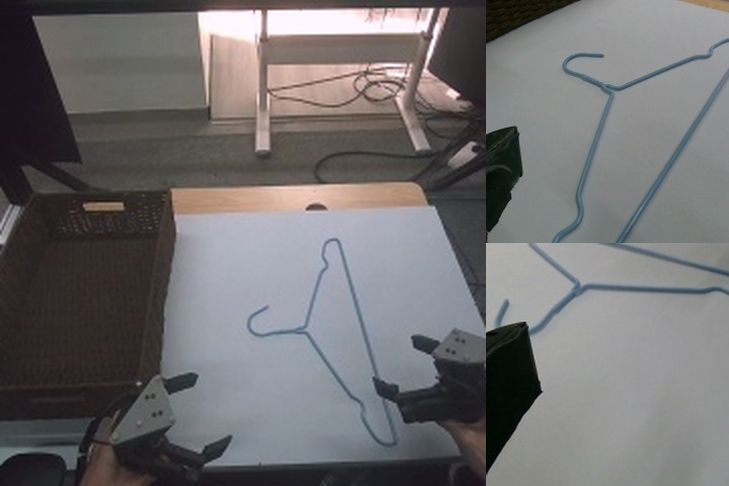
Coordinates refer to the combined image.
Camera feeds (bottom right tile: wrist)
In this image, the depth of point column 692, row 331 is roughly 26.5 centimeters.
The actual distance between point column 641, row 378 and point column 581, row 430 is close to 6.3 centimeters.
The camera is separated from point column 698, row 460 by 18.4 centimeters.
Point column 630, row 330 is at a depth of 27.4 centimeters.
